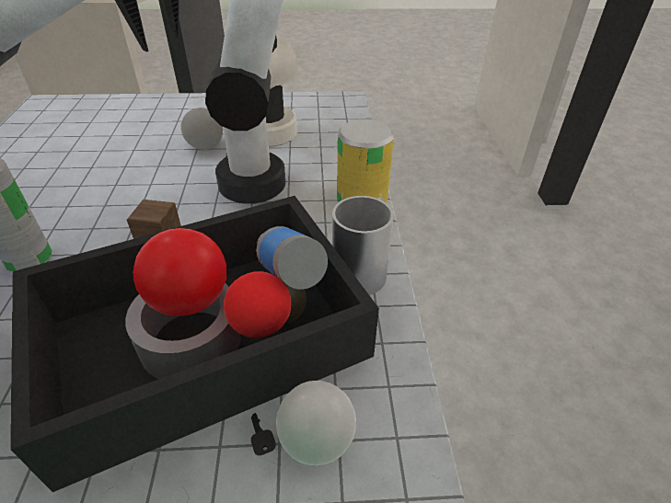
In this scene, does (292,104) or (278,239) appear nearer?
(278,239)

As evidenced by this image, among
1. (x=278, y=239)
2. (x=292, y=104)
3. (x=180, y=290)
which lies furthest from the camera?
(x=292, y=104)

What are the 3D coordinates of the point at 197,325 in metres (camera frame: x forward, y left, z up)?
(0.507, 0.149, -0.080)

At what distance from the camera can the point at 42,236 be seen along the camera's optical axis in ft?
1.869

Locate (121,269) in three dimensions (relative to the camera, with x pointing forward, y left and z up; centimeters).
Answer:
(50.4, 23.0, -2.0)

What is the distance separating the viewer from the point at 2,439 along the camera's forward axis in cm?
41.3

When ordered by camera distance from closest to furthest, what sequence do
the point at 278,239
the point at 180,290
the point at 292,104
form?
the point at 180,290
the point at 278,239
the point at 292,104

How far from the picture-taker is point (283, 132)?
79.0 cm

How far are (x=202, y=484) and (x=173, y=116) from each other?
0.694 metres

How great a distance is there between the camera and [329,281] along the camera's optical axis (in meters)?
0.503

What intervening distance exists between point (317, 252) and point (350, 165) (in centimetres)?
21.8

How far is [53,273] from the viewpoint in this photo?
1.545 ft

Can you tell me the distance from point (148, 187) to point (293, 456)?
0.490 meters

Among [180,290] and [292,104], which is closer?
[180,290]

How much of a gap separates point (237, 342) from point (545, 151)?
2416 mm

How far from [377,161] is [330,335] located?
272 millimetres

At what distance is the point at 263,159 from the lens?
2.177ft

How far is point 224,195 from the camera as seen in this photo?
0.681m

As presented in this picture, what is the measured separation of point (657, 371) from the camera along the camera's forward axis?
4.781 feet

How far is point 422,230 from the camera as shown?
197.1cm

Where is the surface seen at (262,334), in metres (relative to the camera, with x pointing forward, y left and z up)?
(0.427, 0.066, -0.075)

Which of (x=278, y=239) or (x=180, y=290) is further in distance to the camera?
(x=278, y=239)

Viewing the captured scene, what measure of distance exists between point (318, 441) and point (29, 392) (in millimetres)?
228
